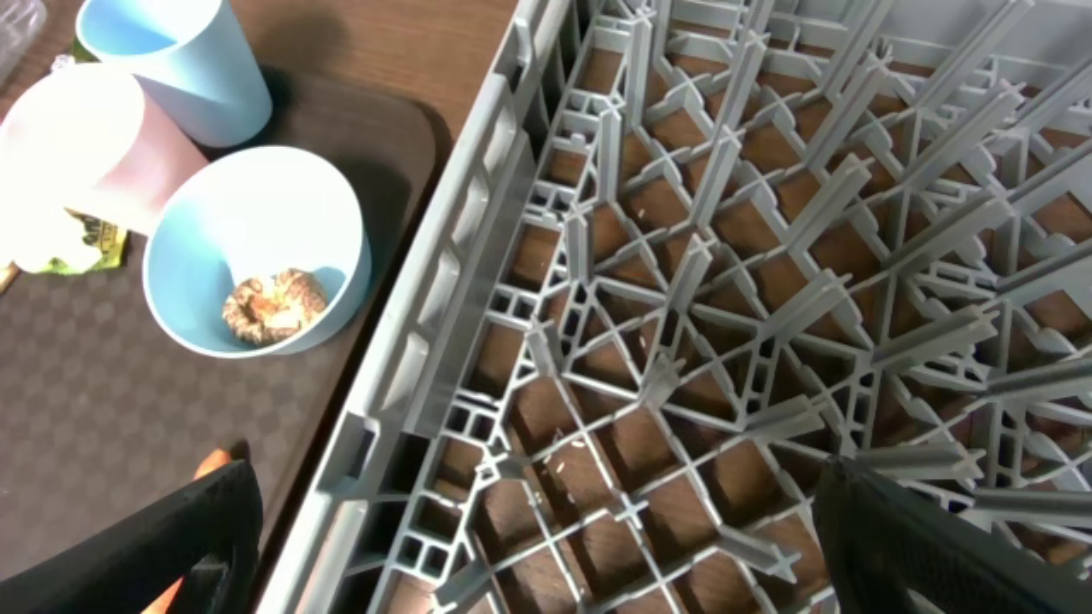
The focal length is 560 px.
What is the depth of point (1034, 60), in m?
0.317
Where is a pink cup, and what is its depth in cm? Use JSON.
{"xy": [99, 156], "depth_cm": 27.9}
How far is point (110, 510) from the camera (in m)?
0.298
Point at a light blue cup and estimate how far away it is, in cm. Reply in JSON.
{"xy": [260, 219], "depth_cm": 32.8}
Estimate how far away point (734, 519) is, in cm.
27.0
